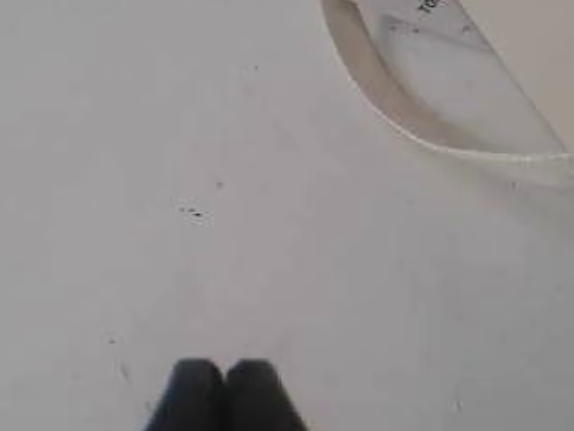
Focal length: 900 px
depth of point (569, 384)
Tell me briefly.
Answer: The range from the camera to point (569, 384) is 0.255 m.
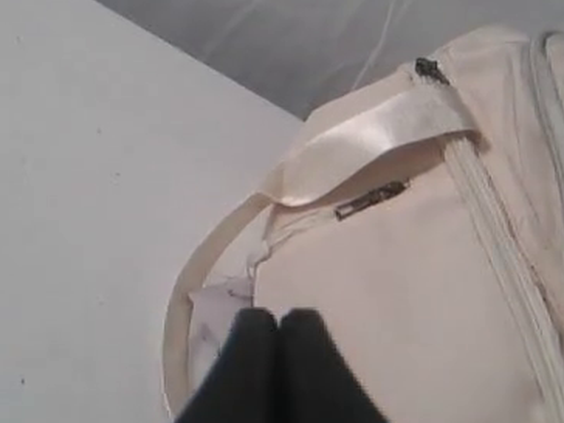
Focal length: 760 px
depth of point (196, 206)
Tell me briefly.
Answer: The range from the camera to point (196, 206) is 0.504 m.
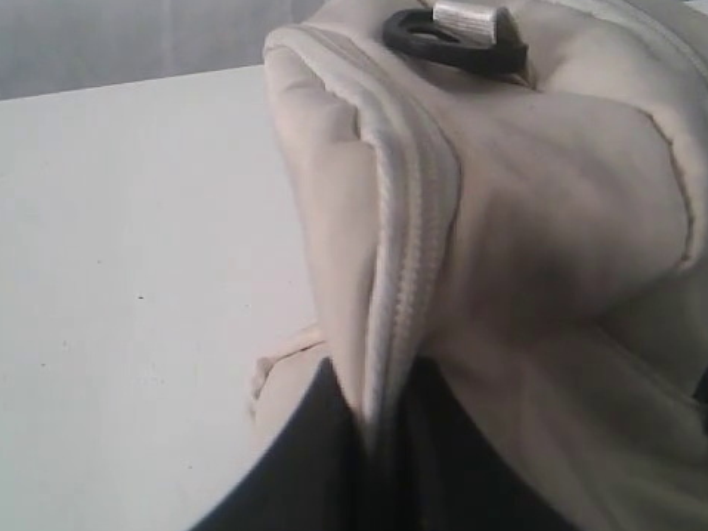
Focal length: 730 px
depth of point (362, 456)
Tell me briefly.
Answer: The range from the camera to point (362, 456) is 0.091 m.
